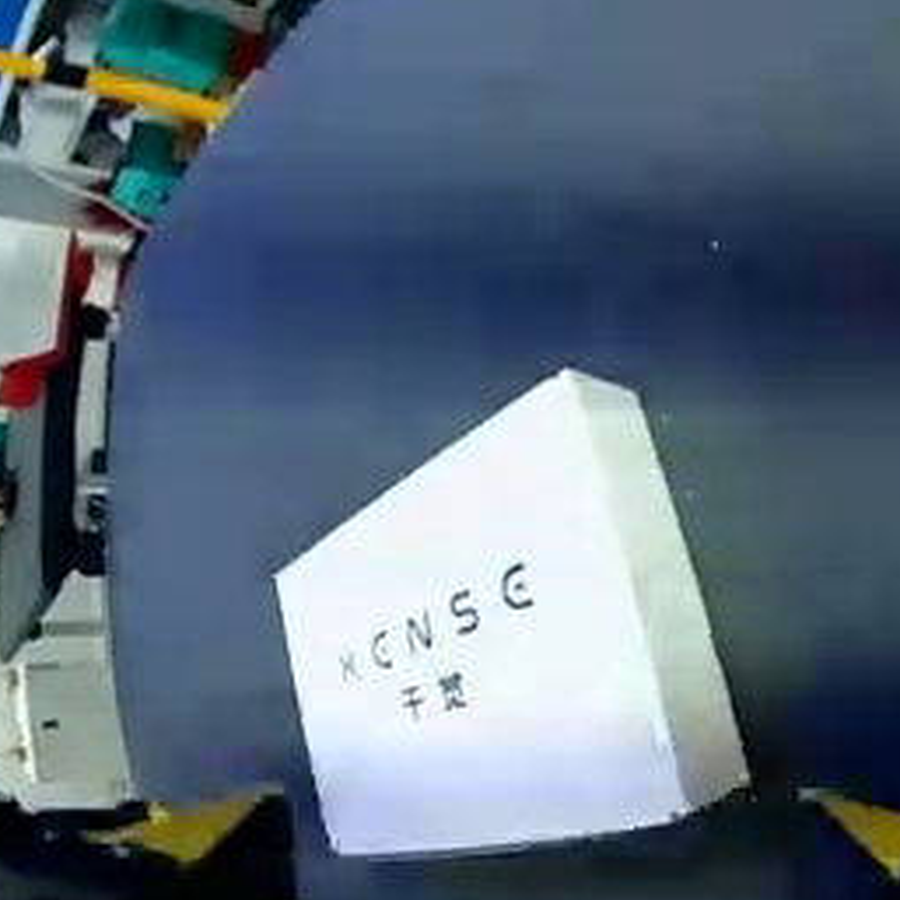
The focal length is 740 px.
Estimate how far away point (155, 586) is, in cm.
61.9
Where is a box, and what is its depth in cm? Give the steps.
Pixel: (481, 642)
Edges: (442, 448), (551, 843)
Size in pixels = √((551 − 442)² + (843 − 448)²) = 410 px
Physical size ≈ 14.8 cm
Depth = focal length × physical size / size in pixels = 740 × 14.8 / 410 = 26.7 cm
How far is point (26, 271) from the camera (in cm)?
119.8
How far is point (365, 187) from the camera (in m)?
0.400
